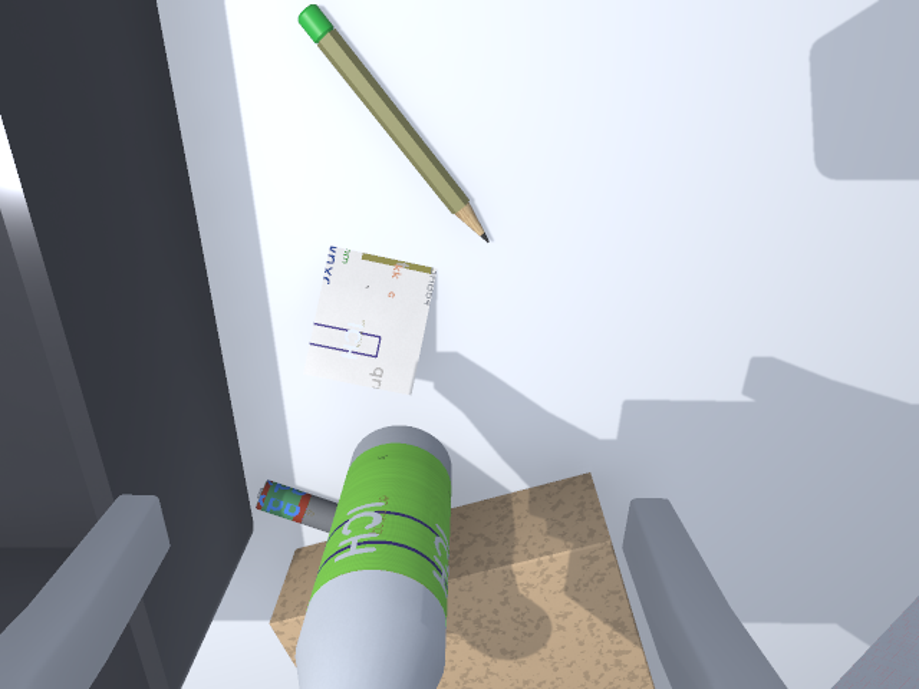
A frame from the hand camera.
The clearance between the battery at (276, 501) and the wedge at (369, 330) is 7.1 centimeters.
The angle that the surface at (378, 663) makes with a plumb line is 20°.
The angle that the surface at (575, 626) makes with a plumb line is 90°.
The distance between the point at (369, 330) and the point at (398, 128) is 8.0 centimeters.
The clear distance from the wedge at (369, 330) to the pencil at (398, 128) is 2.3 centimeters.
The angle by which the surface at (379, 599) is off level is 90°.
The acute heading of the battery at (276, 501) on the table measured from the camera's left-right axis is 23°.
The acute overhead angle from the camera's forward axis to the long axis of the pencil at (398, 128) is 40°.
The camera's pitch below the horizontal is 66°.
